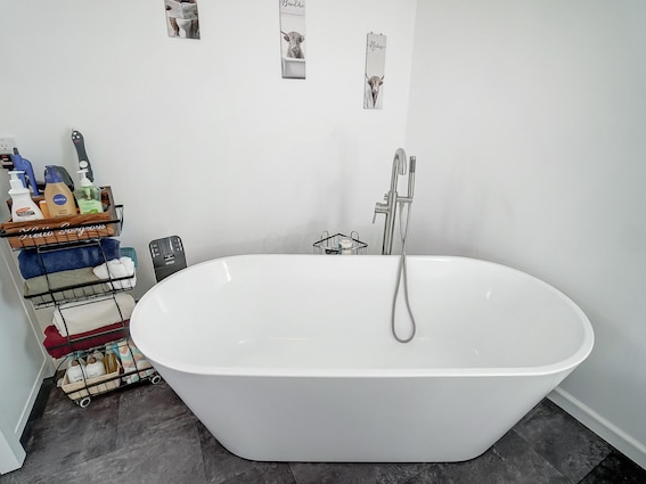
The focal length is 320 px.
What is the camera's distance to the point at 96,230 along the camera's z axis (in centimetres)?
119

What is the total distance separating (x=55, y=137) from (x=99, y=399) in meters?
1.14

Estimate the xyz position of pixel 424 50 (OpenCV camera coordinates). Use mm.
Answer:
(557, -1045, 1732)

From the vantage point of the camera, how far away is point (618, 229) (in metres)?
1.09

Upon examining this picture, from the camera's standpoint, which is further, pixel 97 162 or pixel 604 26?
pixel 97 162

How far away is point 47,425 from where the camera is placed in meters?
1.36

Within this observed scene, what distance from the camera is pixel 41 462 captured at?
1205mm

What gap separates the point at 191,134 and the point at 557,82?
155cm

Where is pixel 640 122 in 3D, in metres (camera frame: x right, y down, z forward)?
(1.02, -0.38, 0.99)

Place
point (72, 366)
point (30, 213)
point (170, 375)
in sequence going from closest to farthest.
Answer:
point (170, 375)
point (30, 213)
point (72, 366)

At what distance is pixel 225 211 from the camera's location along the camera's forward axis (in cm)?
172

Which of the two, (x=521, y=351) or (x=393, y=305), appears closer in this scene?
(x=521, y=351)

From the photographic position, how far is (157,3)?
1331 mm

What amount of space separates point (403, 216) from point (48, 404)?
2.04m

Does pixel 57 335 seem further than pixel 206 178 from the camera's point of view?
No

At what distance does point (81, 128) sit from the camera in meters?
1.37

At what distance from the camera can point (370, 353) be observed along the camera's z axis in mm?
1530

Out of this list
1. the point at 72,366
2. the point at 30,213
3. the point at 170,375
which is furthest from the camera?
the point at 72,366

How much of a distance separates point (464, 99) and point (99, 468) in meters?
2.18

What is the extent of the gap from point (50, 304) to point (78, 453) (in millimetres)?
589

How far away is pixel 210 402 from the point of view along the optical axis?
973 mm

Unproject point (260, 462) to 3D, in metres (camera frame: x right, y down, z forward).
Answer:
(-0.23, 0.81, 1.18)

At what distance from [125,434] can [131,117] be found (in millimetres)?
1311
